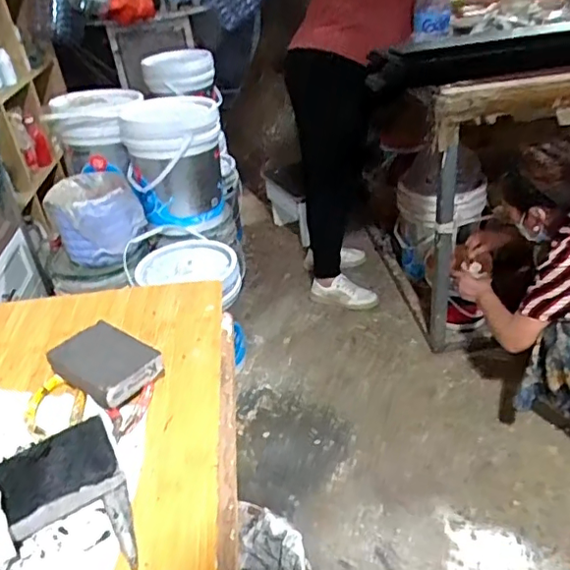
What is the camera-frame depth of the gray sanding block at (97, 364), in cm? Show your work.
Edges: (46, 354), (163, 369)
Physical size across the view ~ 11.7 cm
Size in the image = sqrt((163 - 46)**2 + (369 - 354)**2) = 118 px
Focal length ~ 570 px
Distance = focal length * physical size / size in the image = 570 * 11.7 / 118 = 56.5 cm
